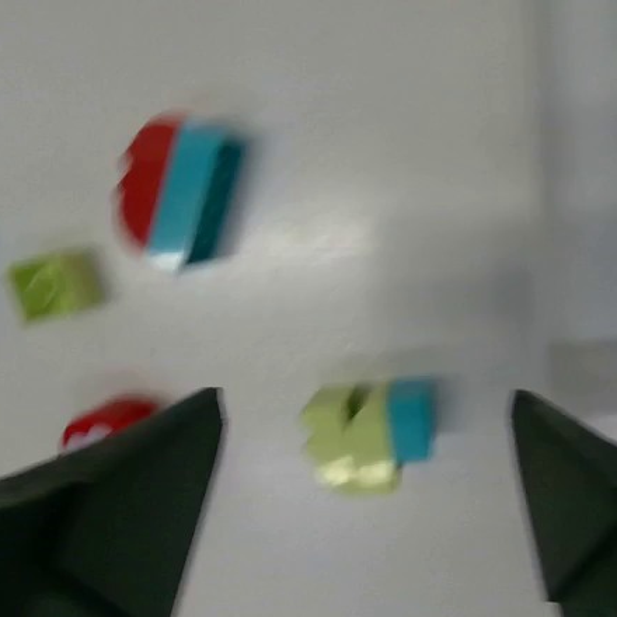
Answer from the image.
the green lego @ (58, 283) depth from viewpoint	27 cm.
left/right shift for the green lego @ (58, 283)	Left: 16 cm.
